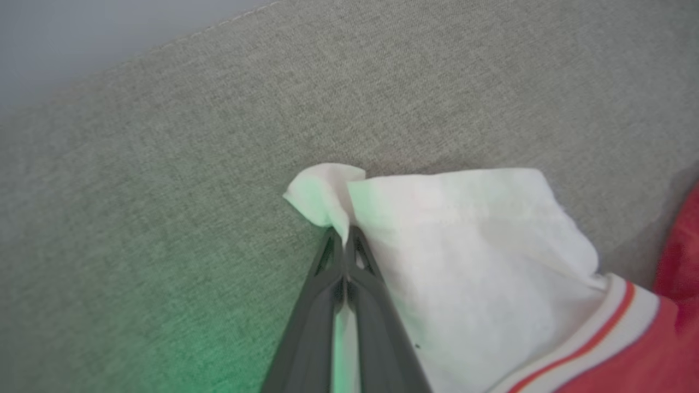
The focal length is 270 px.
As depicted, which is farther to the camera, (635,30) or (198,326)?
(635,30)

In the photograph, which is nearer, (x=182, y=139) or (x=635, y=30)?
(x=182, y=139)

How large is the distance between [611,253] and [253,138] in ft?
0.591

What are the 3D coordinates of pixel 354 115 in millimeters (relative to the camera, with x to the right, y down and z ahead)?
(2, -33, 122)

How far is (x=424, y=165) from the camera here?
0.402 feet

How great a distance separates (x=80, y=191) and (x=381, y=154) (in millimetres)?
125

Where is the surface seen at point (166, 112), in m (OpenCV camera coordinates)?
(-0.076, -0.031, 0.110)

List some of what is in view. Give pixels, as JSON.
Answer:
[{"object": "white sleeve", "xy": [464, 245]}]

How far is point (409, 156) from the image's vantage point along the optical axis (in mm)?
122

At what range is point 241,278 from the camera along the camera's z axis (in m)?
0.105

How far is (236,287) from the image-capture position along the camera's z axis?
10.4cm

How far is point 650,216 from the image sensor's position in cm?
13.4

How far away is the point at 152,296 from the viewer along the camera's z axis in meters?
0.100

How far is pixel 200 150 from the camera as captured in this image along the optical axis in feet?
0.363

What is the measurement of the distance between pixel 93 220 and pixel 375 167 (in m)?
0.116

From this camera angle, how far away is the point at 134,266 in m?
0.101
